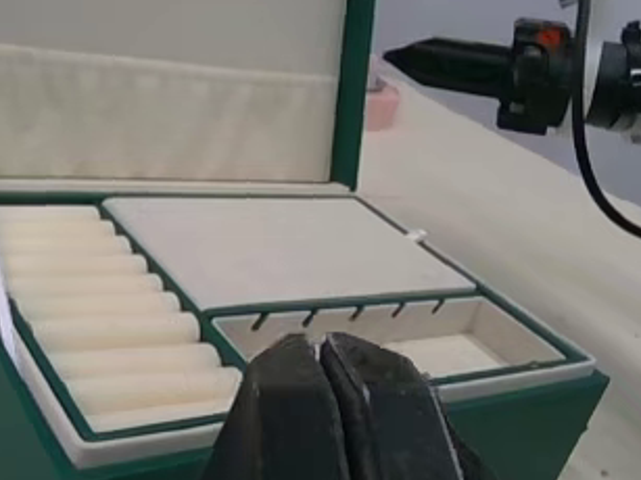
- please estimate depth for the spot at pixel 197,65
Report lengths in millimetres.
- Maybe 399 mm.
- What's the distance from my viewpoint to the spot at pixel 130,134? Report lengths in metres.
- Roughly 0.38 m.
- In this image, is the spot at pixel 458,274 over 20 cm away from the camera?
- Yes
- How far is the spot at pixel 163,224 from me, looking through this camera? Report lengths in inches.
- Approximately 14 in.
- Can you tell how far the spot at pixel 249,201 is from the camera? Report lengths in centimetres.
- The depth is 39 cm.
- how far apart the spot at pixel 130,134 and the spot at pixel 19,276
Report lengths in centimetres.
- Estimated: 13 cm.
